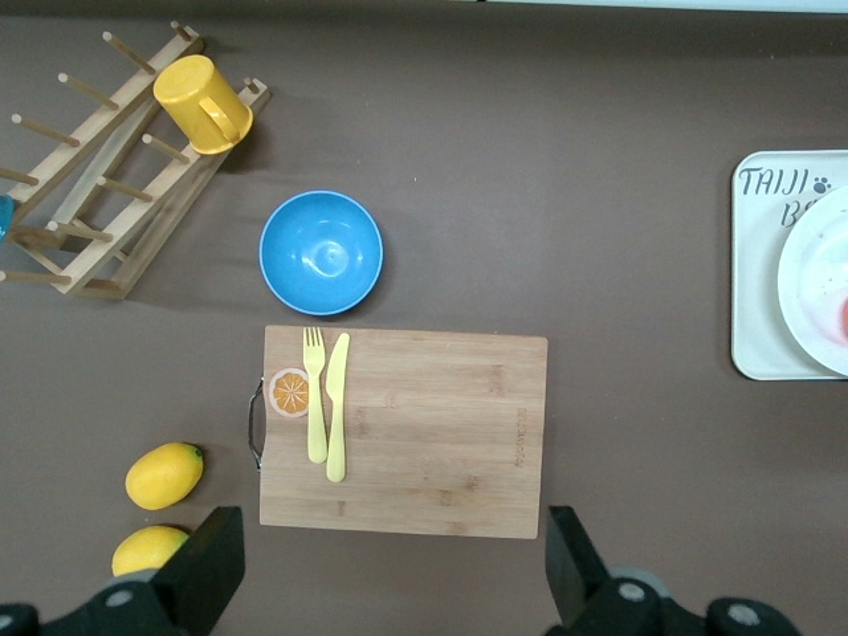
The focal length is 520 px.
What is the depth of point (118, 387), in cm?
61.1
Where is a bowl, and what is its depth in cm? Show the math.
Position in the image: (319, 244)
Endpoints: (259, 253), (382, 253)
Apparent span = 382 - 259 = 123 px
Actual span ≈ 13.3 cm
Depth = focal length * actual span / apparent span = 520 * 13.3 / 123 = 56.2 cm
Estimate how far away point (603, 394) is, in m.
0.601
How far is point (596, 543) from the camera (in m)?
0.605
